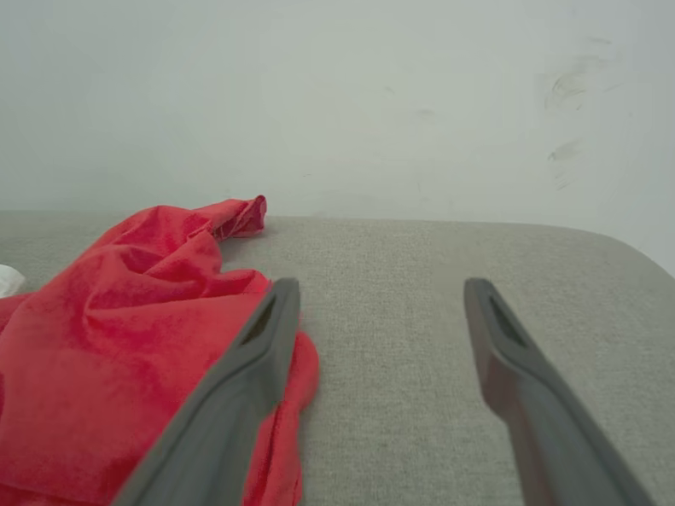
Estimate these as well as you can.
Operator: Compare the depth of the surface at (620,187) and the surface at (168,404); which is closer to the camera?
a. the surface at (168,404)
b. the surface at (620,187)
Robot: a. the surface at (168,404)
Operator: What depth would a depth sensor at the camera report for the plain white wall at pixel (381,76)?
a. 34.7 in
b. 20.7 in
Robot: b. 20.7 in
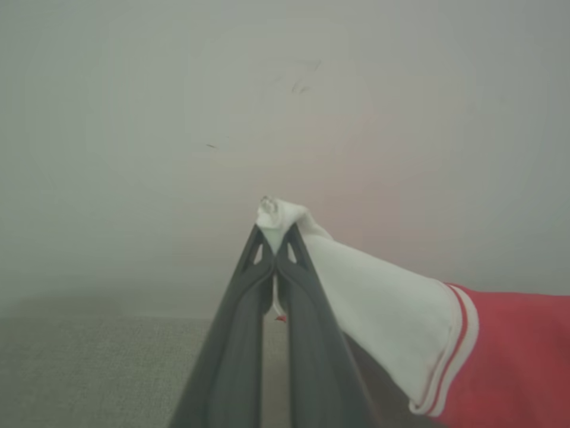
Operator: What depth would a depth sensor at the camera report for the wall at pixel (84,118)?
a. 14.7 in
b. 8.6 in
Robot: a. 14.7 in
